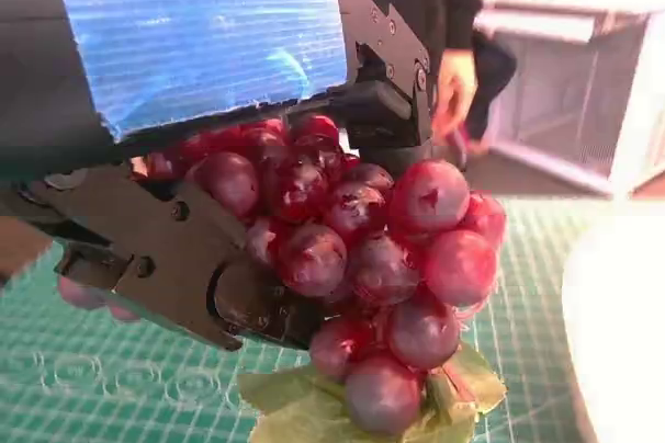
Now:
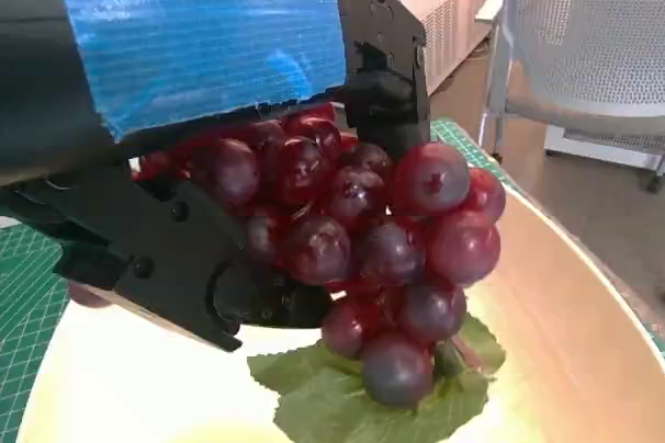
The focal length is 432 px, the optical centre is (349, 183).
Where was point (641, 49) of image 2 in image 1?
out of view
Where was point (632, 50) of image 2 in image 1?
out of view
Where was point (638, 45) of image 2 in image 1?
out of view
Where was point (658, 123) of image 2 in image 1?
out of view
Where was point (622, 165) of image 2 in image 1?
out of view
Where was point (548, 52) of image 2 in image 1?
out of view
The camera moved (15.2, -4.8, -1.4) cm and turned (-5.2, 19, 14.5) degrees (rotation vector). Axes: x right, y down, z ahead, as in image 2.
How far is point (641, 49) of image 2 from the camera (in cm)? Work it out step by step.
Same point in image 1: out of view, so can't triangulate
Depth by eye ≈ 87.6 cm
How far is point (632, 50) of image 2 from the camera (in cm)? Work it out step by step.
Same point in image 1: out of view, so can't triangulate
Depth by eye ≈ 88.6 cm
